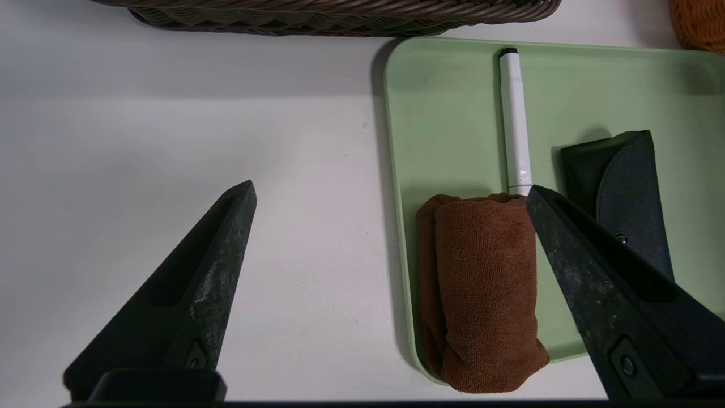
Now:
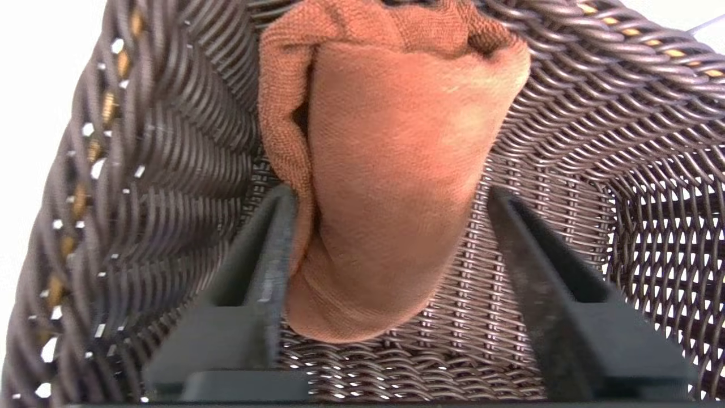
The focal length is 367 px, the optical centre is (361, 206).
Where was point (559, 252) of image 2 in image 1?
on the gripper
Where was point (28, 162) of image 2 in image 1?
out of view
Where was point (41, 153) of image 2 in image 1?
out of view
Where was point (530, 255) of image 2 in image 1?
on the gripper
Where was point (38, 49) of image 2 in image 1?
out of view
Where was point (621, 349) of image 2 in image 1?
on the gripper
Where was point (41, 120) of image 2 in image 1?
out of view
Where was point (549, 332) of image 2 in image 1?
on the gripper
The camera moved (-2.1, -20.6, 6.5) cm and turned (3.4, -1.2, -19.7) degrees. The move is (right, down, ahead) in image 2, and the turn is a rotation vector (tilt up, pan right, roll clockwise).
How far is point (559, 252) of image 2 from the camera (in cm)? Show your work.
Match in image 1: it moves with the camera, so can't triangulate
Depth ~ 10.2 cm
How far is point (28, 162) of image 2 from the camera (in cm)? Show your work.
Match in image 1: out of view, so can't triangulate
Depth ~ 17.4 cm
